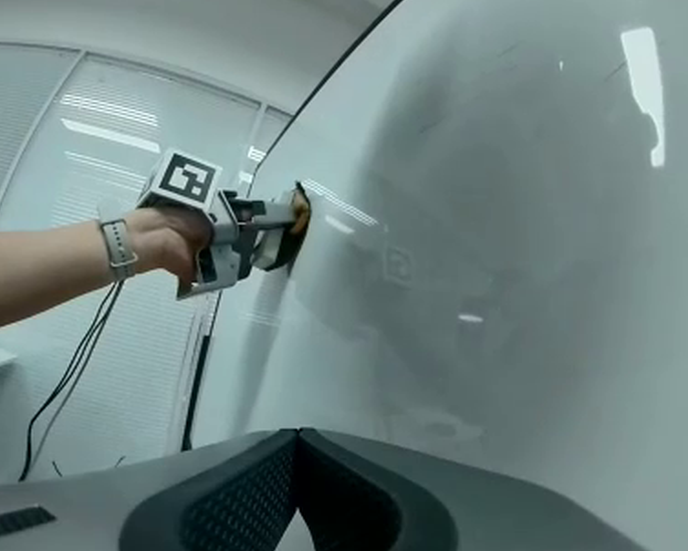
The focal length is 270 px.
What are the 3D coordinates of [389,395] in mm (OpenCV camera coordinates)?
(29, 73, 161)

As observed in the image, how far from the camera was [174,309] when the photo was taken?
953 mm

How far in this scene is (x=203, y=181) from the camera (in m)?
0.267

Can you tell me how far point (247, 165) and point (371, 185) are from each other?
115.3 cm

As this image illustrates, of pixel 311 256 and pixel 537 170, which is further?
pixel 311 256

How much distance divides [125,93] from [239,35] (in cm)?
79.8

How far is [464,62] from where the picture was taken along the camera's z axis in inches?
7.44

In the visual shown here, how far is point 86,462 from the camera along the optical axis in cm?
71.0

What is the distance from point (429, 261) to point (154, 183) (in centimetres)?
26.5

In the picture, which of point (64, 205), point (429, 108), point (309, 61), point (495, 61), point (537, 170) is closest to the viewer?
point (537, 170)

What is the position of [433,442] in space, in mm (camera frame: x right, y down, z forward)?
(48, 85, 126)

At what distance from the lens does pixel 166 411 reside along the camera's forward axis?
2.990 feet

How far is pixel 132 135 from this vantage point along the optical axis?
37.23 inches

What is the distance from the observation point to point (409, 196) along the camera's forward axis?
20.6 centimetres

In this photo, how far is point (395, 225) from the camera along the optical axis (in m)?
0.210

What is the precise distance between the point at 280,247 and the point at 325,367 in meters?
0.198

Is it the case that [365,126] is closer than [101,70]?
Yes
